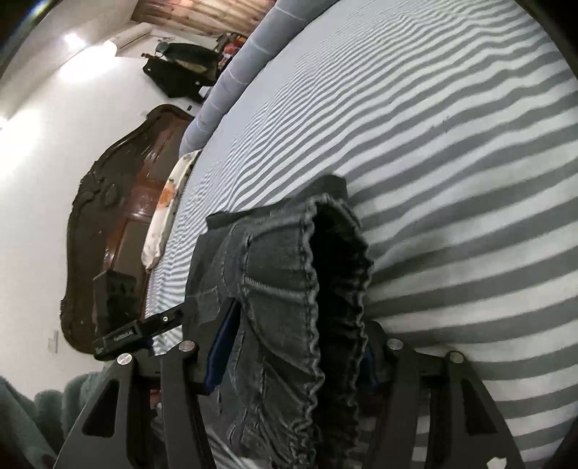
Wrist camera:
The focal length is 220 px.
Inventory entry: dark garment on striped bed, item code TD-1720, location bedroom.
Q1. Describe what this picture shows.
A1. A black gripper is at a dark, crumpled garment lying on a bed with grey and white striped bedding, with a carved dark wooden piece of furniture in the background.

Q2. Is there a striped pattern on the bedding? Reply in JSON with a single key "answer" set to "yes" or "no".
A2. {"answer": "yes"}

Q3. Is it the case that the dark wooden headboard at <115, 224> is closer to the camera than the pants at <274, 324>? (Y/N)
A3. N

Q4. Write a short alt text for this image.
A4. Gripper fingers at a dark piece of clothing on a striped bed.

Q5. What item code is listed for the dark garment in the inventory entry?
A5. The item code listed is TD-1720.

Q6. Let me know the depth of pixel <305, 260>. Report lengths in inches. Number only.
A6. 2.9

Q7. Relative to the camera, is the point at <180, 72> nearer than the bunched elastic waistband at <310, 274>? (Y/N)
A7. N

